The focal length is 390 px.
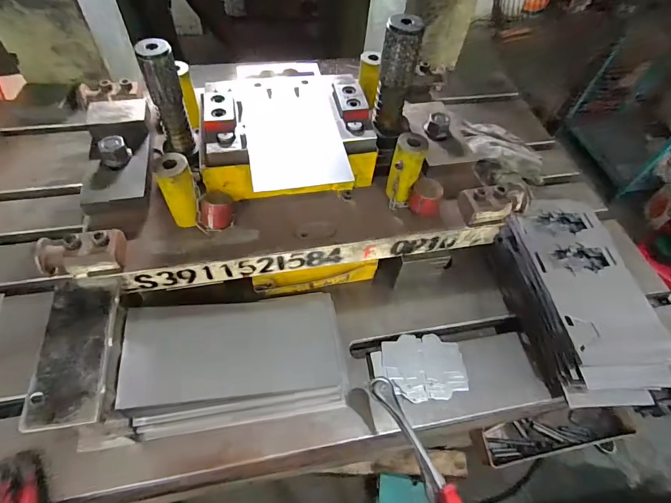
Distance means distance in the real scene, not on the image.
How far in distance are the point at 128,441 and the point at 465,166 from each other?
605 millimetres

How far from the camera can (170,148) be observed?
21.36 inches

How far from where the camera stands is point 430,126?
2.048 ft

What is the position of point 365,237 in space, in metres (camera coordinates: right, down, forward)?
(0.041, -0.020, 0.525)

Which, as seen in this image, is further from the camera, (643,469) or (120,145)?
(643,469)

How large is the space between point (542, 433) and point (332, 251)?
605mm

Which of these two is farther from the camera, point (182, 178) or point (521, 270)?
point (521, 270)

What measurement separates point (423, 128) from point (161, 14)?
69.03 inches

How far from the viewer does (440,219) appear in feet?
1.838

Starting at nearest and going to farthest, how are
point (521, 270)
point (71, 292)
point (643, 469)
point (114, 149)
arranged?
point (71, 292)
point (114, 149)
point (521, 270)
point (643, 469)

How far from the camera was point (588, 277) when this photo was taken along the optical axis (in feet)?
1.907

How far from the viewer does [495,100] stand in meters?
0.957

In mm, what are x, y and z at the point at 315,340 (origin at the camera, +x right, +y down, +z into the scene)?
(-28, 121, 538)

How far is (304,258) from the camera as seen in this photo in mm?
522

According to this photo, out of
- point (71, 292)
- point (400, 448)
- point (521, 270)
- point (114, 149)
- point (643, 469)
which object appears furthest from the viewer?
point (643, 469)

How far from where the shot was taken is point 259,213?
0.539 meters

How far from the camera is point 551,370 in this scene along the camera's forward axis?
0.559 m

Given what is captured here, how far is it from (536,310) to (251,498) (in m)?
1.091

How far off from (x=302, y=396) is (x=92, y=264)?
0.303m

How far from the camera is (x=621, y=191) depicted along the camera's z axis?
2265mm

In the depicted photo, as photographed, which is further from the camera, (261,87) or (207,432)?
(261,87)

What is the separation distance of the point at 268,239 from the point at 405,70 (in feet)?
0.924

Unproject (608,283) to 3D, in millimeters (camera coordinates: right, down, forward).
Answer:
(395, 45, 570)
